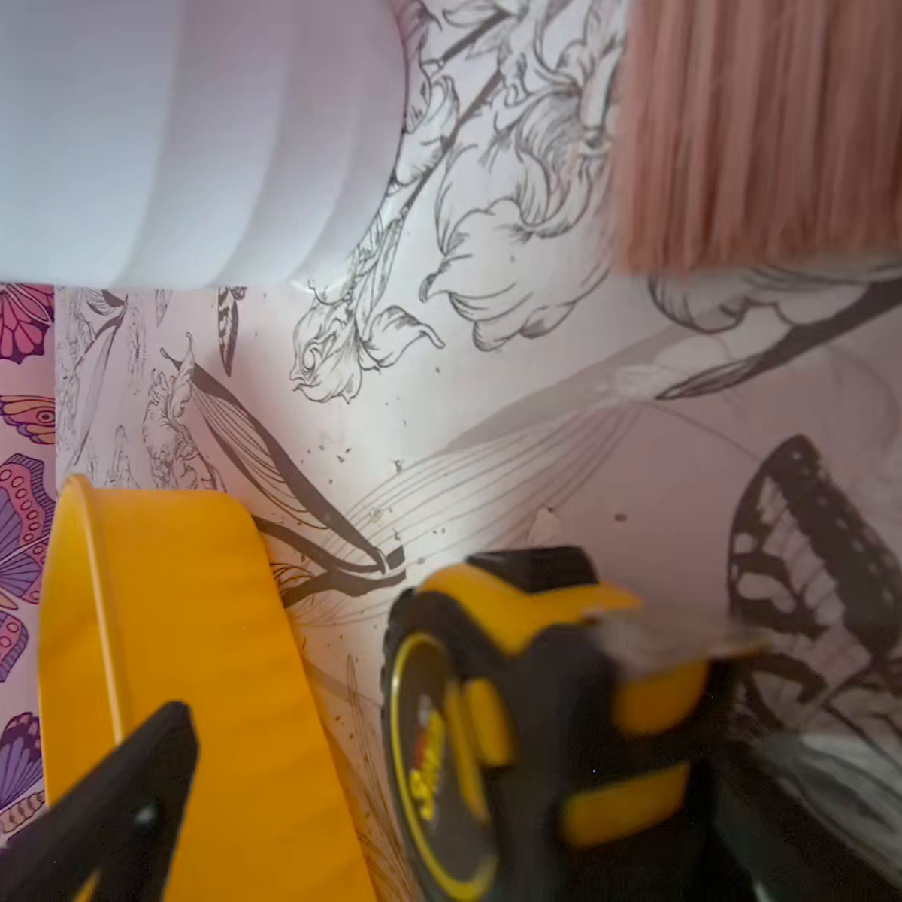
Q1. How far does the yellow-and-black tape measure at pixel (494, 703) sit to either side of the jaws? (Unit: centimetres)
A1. 1.0 cm to the right.

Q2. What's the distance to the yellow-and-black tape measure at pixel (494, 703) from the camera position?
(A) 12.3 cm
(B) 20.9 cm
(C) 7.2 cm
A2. (C) 7.2 cm

